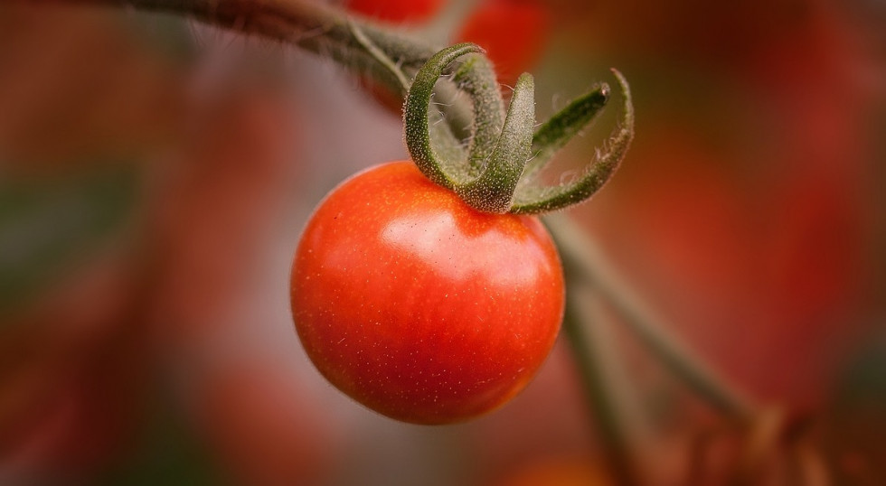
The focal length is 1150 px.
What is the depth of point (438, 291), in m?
0.104
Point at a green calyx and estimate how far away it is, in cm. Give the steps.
Position in the image: (503, 135)
Edge pixels: (405, 108), (617, 166)
Apparent span = √((617 − 405)² + (166 − 108)²) = 220 px
Physical span ≈ 2.0 cm
Depth = focal length × physical span / apparent span = 1150 × 2.0 / 220 = 10.5 cm
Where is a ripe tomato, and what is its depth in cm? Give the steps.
Position in the image: (424, 297)
Edge pixels: (299, 243), (546, 351)
Apparent span = √((546 − 299)² + (351 − 243)²) = 270 px
Physical span ≈ 2.5 cm
Depth = focal length × physical span / apparent span = 1150 × 2.5 / 270 = 10.6 cm
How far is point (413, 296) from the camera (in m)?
0.104
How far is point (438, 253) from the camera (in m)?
0.104
